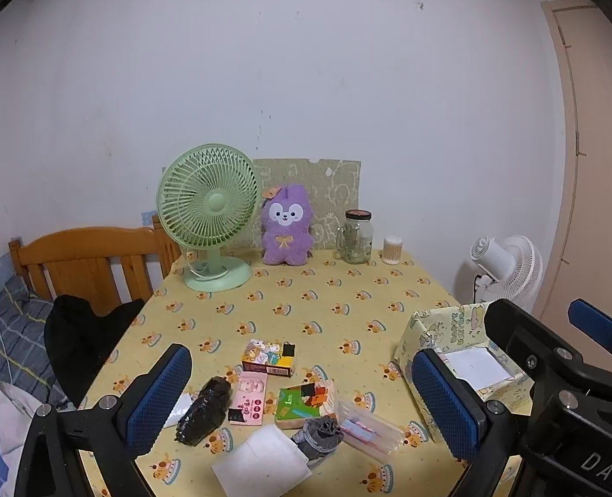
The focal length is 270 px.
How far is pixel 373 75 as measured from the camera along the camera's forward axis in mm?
664

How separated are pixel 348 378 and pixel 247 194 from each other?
0.399 m

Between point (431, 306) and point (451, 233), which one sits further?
point (451, 233)

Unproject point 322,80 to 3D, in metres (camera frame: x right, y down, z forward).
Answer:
(0.049, -0.489, 0.662)

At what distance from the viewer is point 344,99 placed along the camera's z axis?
2.254 feet

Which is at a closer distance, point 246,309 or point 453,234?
point 246,309

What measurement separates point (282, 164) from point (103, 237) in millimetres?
645

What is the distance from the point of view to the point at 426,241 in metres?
0.863

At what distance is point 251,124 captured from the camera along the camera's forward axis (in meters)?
0.689

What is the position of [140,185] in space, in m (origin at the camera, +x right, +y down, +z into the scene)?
(-0.512, -0.208, 0.699)

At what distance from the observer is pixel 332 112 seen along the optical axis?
69.9cm

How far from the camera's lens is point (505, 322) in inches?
3.36

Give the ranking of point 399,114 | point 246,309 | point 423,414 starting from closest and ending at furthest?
point 423,414 → point 246,309 → point 399,114

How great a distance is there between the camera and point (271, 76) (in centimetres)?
64.4

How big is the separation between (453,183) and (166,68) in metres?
0.994

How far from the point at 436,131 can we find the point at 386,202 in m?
0.305

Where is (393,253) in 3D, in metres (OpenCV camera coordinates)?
(0.250, 0.011, 0.734)

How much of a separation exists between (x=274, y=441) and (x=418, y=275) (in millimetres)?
584

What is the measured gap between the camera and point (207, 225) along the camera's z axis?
1.621 feet

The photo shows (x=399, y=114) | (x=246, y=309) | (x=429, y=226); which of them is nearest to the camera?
(x=246, y=309)

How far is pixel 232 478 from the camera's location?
0.173m

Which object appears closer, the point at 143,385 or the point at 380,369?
the point at 143,385

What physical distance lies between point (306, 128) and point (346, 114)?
0.416ft
